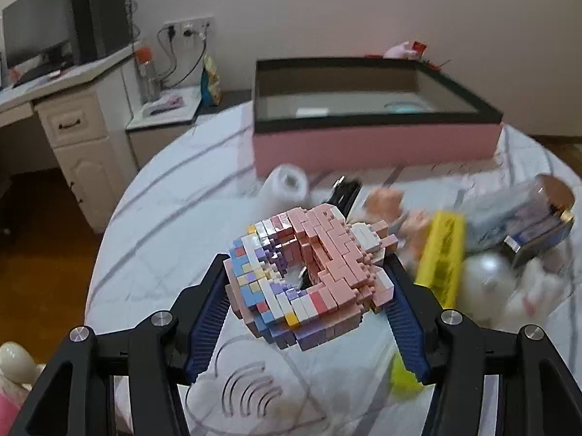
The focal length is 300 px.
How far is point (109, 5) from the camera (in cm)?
84.7
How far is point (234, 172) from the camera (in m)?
0.28
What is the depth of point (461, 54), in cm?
141.3
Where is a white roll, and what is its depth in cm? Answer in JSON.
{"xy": [284, 190], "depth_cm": 18.5}
